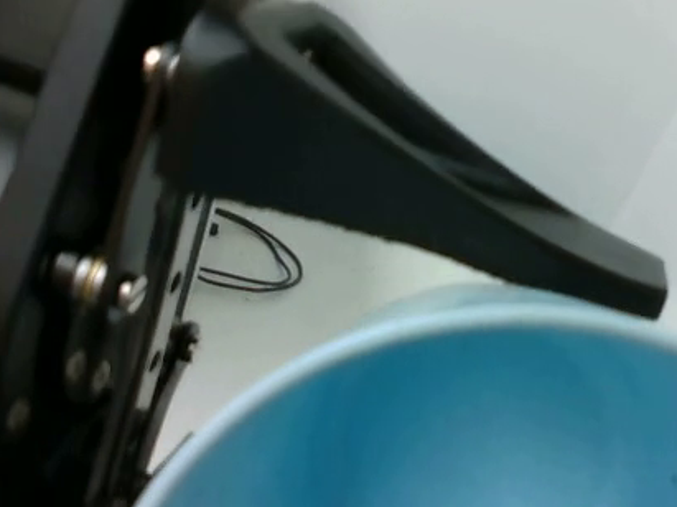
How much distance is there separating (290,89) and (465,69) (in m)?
0.80

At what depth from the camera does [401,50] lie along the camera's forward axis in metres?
0.89

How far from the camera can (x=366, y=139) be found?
12.3cm

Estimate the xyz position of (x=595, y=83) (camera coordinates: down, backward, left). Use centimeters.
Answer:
(-15.3, -89.1, -23.1)

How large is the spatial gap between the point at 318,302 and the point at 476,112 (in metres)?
0.23

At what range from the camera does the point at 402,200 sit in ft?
0.41

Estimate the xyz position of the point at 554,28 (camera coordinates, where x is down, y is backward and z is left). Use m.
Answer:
(-0.194, -0.860, -0.186)

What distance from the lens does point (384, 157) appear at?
4.86 inches

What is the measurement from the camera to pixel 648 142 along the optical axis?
3.043 ft

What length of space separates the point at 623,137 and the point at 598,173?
5.1 cm

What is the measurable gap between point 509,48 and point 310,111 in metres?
0.79

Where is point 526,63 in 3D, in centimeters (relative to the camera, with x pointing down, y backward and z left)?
(-16.9, -88.4, -16.7)

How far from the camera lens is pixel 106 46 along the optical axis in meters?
0.12

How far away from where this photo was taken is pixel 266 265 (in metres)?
0.87

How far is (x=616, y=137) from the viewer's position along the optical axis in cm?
93.0

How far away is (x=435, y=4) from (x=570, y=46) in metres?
0.12

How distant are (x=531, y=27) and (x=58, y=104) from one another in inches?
31.06

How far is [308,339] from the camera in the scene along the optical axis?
2.716ft
